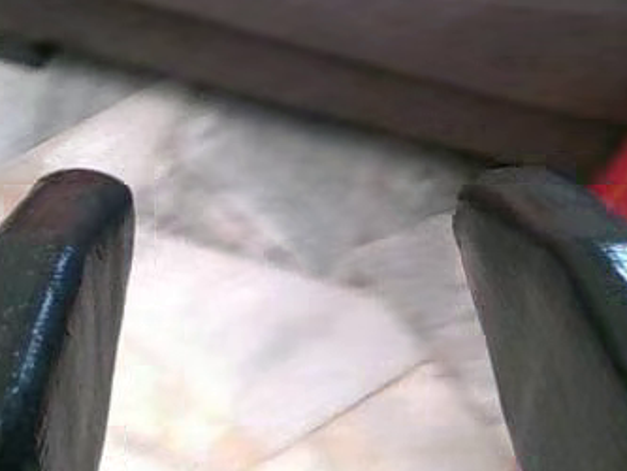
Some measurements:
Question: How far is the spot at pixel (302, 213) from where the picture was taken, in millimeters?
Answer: 924mm

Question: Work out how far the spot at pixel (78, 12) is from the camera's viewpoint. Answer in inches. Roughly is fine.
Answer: 34in

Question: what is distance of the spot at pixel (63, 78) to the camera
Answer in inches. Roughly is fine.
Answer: 40in

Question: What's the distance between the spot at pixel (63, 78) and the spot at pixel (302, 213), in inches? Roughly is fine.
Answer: 16in

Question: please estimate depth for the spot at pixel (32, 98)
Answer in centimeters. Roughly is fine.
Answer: 100cm

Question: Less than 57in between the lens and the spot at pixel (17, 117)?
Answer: yes

